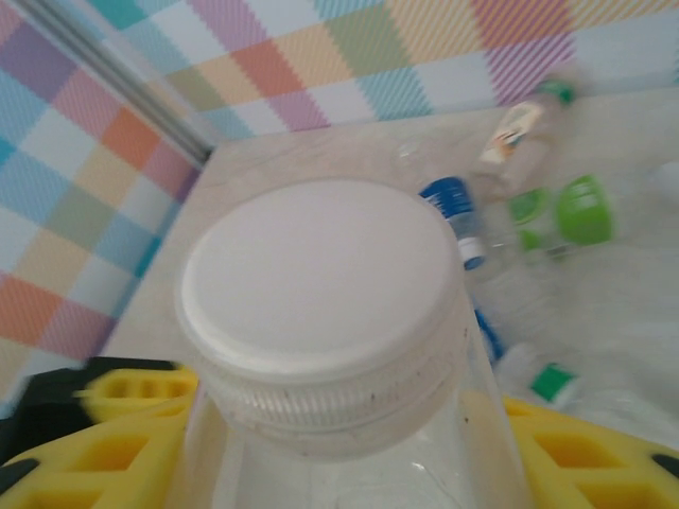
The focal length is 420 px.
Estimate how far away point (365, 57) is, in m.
0.532
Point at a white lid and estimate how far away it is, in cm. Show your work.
Location: (316, 296)
Edges: (188, 338), (458, 271)
Size in the image = √((458 − 188)² + (338 − 271)²) = 278 px
Physical size ≈ 4.7 cm
Depth = focal length × physical size / size in the image = 420 × 4.7 / 278 = 7.1 cm
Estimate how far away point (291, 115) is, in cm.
68.7
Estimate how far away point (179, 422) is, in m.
0.074
